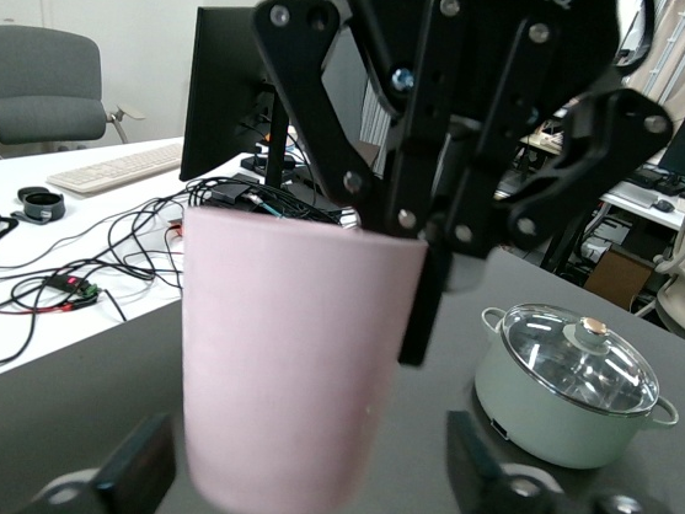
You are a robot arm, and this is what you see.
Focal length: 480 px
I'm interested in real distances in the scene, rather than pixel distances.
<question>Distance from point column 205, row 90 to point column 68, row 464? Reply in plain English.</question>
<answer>I'd say 63.6 centimeters.</answer>
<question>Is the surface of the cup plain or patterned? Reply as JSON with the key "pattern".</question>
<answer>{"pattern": "plain"}</answer>
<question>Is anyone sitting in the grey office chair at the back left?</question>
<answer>No, it's empty.</answer>
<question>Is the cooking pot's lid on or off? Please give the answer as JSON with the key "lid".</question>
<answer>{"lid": "on"}</answer>
